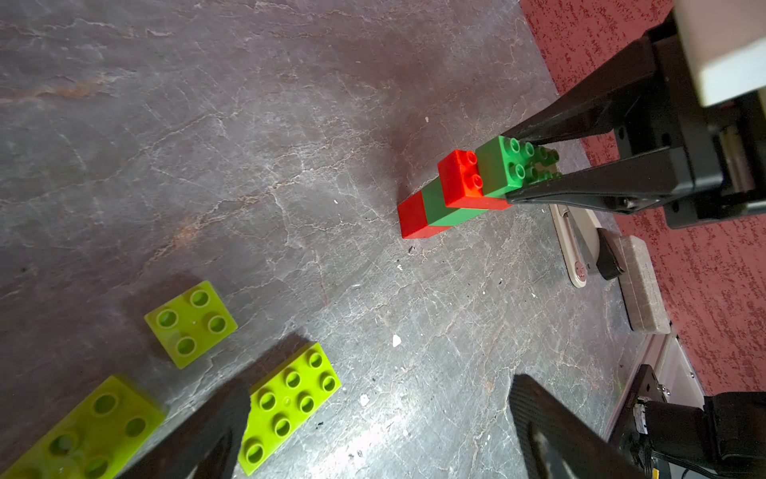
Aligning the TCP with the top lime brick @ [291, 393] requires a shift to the left.
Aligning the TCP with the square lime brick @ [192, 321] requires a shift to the left.
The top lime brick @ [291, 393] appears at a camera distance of 6 in.
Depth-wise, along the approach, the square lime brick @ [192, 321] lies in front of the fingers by 2 in.
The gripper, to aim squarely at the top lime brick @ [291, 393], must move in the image down.
